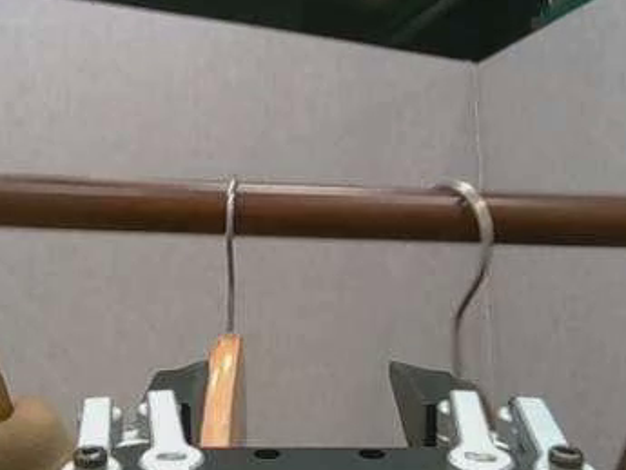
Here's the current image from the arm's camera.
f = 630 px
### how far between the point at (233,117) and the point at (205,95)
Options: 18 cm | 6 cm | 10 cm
10 cm

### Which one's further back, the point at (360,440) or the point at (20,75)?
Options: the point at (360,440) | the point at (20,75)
the point at (360,440)

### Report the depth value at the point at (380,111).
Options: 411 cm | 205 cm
205 cm

